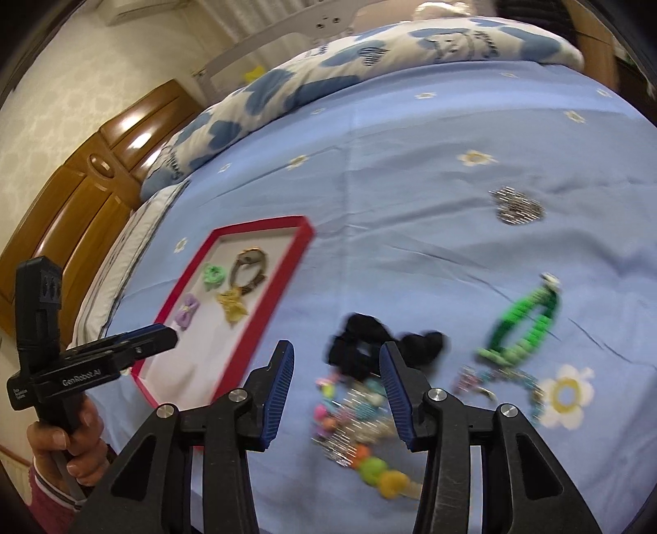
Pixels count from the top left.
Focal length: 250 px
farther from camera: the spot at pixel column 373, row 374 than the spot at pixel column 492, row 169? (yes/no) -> no
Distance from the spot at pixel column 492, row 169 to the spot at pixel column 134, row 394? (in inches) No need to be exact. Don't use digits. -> twenty-four inches
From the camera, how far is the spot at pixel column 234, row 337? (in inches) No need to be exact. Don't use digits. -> ten inches
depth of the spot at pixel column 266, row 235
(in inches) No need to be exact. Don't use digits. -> fourteen inches
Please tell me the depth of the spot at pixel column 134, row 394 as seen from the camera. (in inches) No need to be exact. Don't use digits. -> eleven inches
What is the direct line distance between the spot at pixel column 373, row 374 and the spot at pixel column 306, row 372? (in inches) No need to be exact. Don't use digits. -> three inches
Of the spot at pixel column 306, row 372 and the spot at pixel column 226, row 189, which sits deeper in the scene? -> the spot at pixel column 226, row 189
